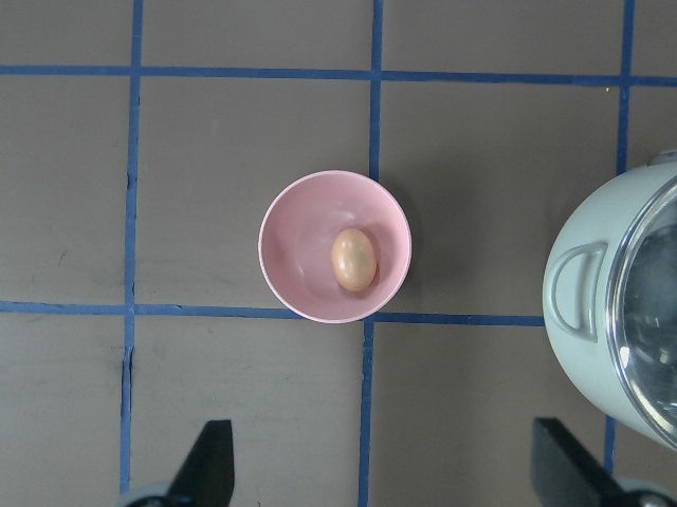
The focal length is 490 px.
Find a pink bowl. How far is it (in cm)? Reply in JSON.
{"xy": [325, 203], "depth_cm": 46.5}
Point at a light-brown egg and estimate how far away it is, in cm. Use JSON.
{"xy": [353, 256], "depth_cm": 44.9}
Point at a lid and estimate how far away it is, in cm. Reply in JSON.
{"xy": [642, 279], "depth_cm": 44.5}
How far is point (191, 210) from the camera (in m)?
0.488
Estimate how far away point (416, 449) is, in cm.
48.3
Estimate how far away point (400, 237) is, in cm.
44.0
